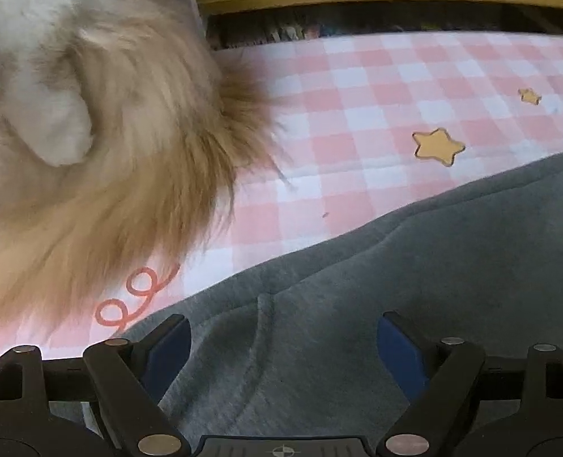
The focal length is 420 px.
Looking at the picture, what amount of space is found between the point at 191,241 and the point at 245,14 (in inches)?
10.34

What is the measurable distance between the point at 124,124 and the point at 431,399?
0.689 feet

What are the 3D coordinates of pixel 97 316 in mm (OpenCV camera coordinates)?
(-97, 47, 205)

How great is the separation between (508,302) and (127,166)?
21.0 cm

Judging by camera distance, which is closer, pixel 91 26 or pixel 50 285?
pixel 91 26

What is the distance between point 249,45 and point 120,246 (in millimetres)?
229

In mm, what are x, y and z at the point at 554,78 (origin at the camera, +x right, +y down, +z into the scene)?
(233, -127, 289)

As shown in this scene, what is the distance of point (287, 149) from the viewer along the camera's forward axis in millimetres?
263

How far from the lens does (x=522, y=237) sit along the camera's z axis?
0.619ft

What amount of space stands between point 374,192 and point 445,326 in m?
0.094

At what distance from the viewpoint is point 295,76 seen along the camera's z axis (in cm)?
31.3

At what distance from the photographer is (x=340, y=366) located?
159mm

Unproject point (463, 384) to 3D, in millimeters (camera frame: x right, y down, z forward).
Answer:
(37, 32, 77)

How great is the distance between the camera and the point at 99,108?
209mm

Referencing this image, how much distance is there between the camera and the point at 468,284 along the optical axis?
17.7cm

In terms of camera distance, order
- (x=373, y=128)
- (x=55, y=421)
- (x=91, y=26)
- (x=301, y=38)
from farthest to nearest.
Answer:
(x=301, y=38) → (x=373, y=128) → (x=91, y=26) → (x=55, y=421)

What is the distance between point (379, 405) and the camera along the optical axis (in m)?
0.150

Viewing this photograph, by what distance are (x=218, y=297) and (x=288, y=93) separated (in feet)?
0.580

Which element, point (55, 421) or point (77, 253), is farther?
point (77, 253)

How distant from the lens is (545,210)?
0.648 feet

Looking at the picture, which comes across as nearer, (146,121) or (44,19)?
(44,19)

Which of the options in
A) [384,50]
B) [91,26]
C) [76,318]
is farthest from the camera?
[384,50]

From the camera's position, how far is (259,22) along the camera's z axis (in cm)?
37.4
